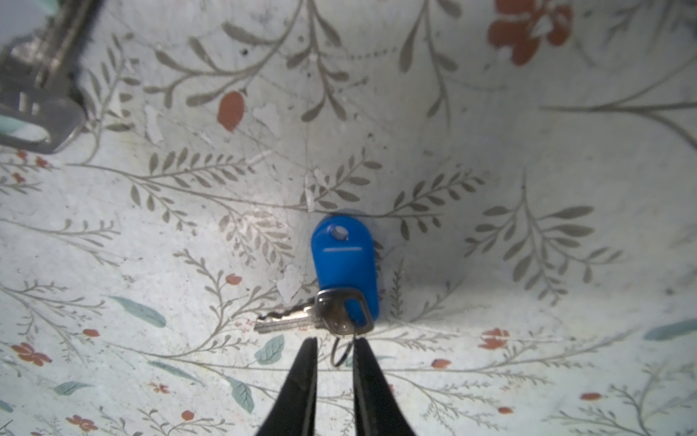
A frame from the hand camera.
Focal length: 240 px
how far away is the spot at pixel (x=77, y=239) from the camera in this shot 0.096 metres
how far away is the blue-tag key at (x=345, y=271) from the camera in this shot 0.088 metres
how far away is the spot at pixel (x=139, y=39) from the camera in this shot 0.066 metres
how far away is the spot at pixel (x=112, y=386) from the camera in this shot 0.138 metres
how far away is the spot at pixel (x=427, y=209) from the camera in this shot 0.080 metres
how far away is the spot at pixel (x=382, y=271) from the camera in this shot 0.092 metres
